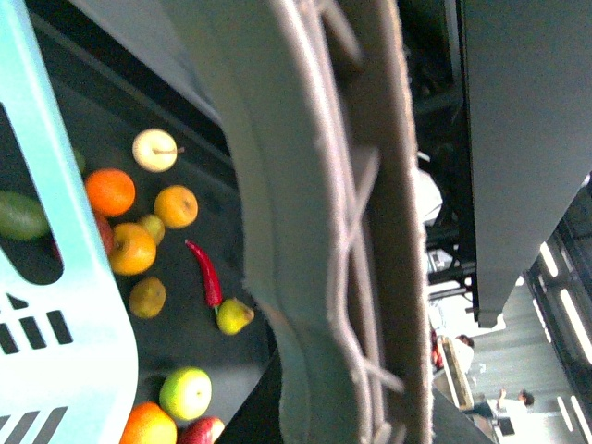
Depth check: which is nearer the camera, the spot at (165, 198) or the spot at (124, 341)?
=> The spot at (124, 341).
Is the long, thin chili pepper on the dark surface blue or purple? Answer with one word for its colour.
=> Red
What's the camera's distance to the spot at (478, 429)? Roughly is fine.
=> 64 mm.
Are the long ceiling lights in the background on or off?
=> Switched on
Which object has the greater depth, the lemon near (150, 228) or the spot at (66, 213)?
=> The lemon near (150, 228).
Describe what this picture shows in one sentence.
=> A wide-angle view past a large gripper part shows assorted fruits and vegetables scattered on a dark surface beside a white slotted basket, with a big indoor room in the background.
